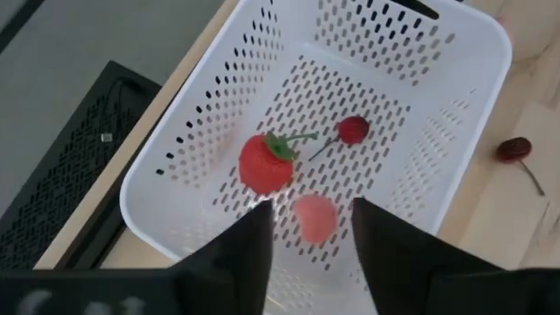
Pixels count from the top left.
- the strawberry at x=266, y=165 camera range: 19.9 centimetres
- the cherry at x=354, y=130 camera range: 22.3 centimetres
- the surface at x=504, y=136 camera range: 22.7 centimetres
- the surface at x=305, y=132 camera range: 23.7 centimetres
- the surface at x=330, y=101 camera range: 24.1 centimetres
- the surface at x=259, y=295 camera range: 7.8 centimetres
